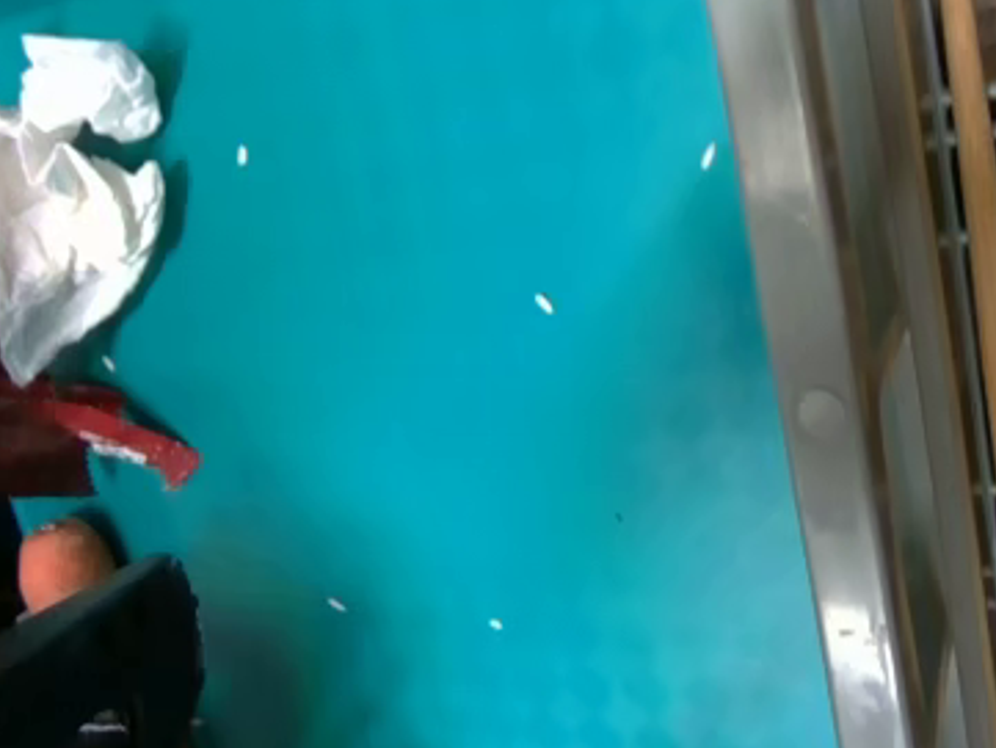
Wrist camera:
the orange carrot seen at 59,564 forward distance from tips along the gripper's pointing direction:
159 mm
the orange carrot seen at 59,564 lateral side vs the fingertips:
Left
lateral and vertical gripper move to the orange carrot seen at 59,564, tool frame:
191 mm left and 141 mm down
